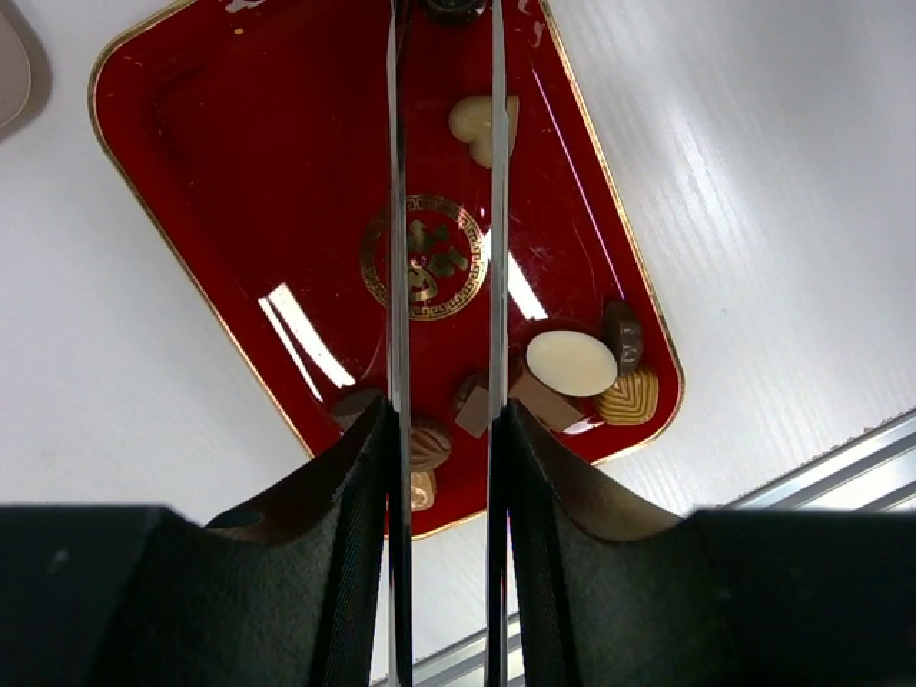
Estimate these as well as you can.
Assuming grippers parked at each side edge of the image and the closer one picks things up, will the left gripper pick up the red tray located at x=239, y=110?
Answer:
yes
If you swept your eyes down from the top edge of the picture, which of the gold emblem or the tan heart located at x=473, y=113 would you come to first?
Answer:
the tan heart
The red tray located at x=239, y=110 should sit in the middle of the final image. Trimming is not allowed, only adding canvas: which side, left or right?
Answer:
left
